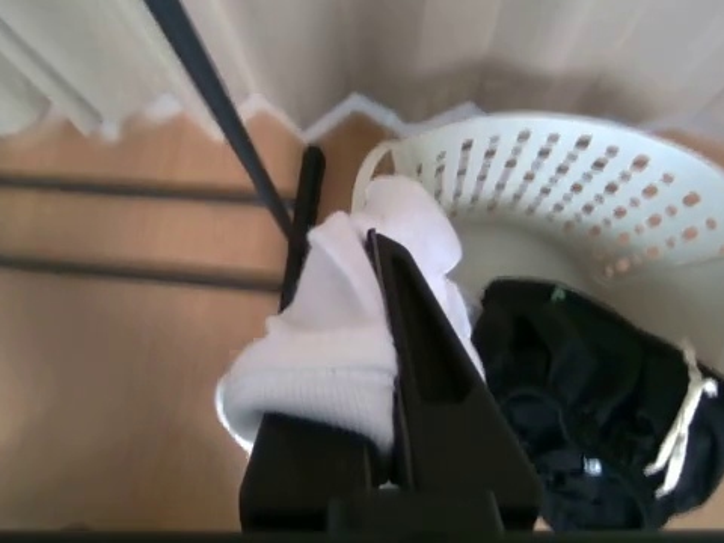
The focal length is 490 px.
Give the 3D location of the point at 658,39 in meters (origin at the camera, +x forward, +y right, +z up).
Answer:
(0.707, 0.407, 0.320)

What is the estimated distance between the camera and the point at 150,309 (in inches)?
34.83

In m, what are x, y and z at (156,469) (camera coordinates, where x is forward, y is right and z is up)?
(0.806, -0.351, -0.338)

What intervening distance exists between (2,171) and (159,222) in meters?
0.39

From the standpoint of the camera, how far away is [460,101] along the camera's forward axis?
904 mm

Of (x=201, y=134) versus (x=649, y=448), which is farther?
(x=201, y=134)

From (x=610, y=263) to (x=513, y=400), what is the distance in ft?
1.36

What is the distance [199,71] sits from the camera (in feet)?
1.30

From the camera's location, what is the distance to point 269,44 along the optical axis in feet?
2.43

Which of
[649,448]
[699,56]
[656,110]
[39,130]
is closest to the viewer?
[649,448]

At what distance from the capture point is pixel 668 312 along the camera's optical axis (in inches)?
25.74

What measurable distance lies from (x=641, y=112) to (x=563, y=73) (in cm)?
21.1

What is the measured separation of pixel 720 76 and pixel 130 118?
40.24 inches

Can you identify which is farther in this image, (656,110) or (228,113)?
(656,110)

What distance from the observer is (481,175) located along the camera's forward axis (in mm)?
713

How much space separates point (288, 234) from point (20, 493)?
0.65 meters

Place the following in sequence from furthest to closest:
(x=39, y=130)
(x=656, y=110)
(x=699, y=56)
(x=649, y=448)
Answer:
(x=39, y=130)
(x=656, y=110)
(x=699, y=56)
(x=649, y=448)

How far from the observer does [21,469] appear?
2.669ft

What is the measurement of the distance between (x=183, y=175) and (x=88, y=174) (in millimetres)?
208

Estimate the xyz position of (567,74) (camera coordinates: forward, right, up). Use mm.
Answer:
(774, 313, 301)

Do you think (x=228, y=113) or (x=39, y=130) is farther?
(x=39, y=130)

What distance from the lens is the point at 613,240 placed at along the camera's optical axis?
0.76m

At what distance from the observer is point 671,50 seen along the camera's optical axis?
2.380 ft
